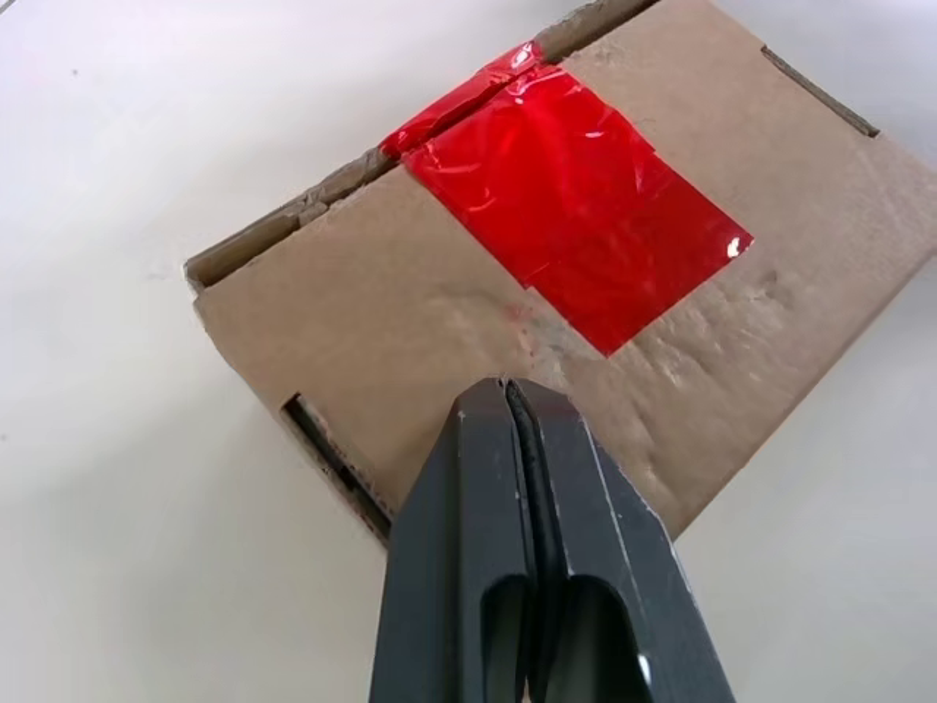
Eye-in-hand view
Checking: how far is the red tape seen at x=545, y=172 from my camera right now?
About 12.0 centimetres from the camera.
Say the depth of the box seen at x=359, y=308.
10.7 centimetres from the camera.
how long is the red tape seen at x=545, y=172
Around 6.5 centimetres long.
